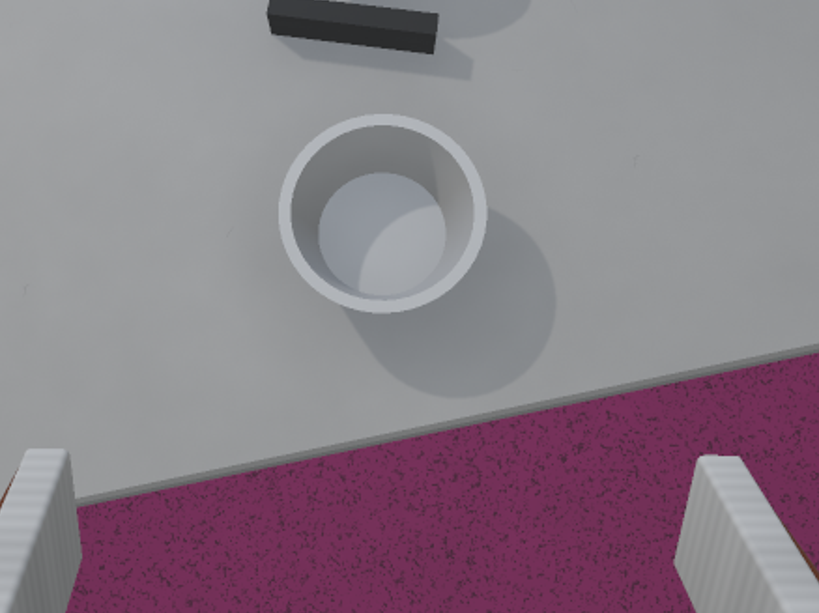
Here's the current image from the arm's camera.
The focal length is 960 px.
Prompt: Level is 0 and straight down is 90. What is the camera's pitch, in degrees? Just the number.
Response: 79

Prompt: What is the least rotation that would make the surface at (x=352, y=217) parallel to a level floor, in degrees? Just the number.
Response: 0

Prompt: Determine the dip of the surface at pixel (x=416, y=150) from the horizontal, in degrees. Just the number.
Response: 75

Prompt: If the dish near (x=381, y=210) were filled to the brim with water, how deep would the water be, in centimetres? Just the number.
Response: 3.2

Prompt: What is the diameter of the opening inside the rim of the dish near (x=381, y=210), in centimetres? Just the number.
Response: 7.0

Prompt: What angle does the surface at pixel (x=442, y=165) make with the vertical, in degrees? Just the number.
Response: 15

